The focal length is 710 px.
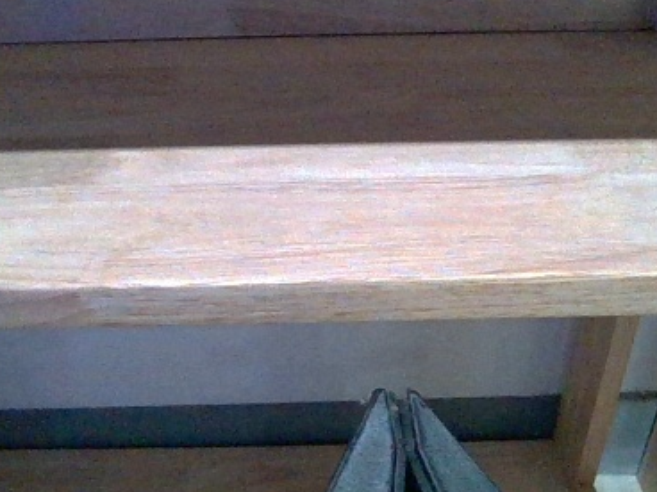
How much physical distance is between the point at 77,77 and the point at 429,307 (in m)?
0.300

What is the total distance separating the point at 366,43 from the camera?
0.475 metres

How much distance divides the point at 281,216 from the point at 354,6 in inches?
10.43

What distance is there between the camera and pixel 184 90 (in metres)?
0.422

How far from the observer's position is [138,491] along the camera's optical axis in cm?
66.6

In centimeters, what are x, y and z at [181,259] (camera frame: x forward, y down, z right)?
(25.5, 0.5, -5.3)

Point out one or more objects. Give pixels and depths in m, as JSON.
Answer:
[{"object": "shelf board", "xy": [282, 234], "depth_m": 0.267}]

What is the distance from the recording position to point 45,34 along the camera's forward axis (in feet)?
1.636

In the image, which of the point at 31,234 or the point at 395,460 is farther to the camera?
the point at 31,234

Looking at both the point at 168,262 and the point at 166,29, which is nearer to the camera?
the point at 168,262

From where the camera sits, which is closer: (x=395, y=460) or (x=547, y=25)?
(x=395, y=460)

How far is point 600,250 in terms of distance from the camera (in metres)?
0.255

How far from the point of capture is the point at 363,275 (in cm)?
24.3

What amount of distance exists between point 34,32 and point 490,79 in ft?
1.038

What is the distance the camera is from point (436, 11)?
19.49 inches

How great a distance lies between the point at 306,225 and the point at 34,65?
28.2cm

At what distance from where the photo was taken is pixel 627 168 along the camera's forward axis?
31.4 cm

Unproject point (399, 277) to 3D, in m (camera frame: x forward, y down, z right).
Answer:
(0.243, 0.011, 0.024)
